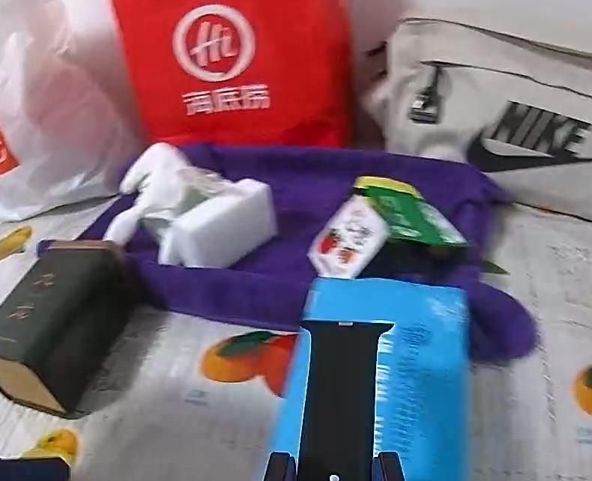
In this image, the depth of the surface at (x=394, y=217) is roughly 32.8 cm.
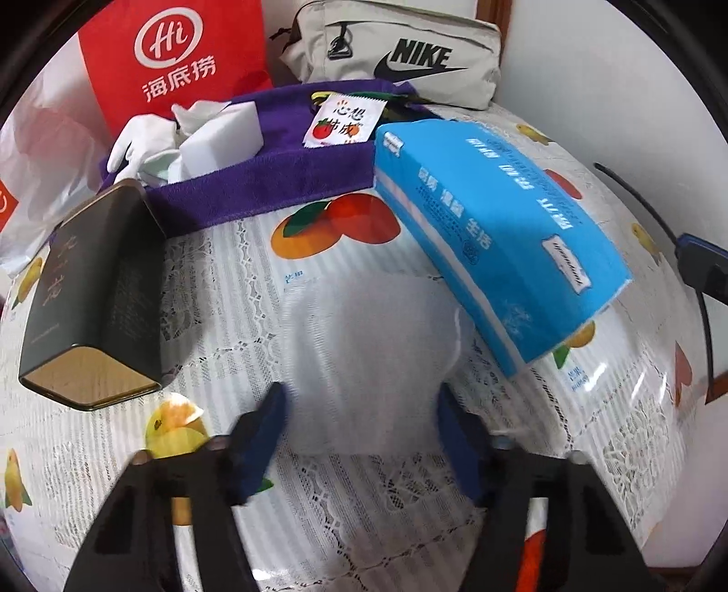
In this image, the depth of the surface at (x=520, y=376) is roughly 12.6 cm.
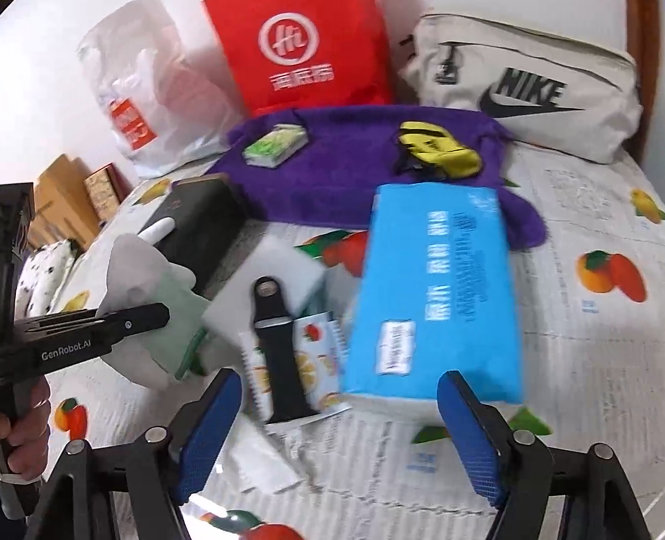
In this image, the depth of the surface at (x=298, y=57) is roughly 35.6 cm.
